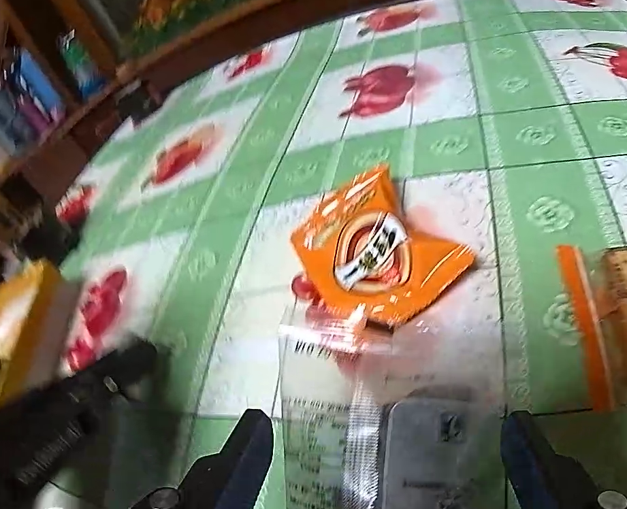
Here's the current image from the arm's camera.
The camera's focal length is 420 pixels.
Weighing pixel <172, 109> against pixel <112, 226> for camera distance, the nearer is pixel <112, 226>.
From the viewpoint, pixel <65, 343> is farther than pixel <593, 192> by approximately 121 millimetres.
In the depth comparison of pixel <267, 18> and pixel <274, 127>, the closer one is pixel <274, 127>.
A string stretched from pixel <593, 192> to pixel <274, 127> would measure 258 millimetres.
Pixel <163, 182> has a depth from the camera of 382 millimetres.
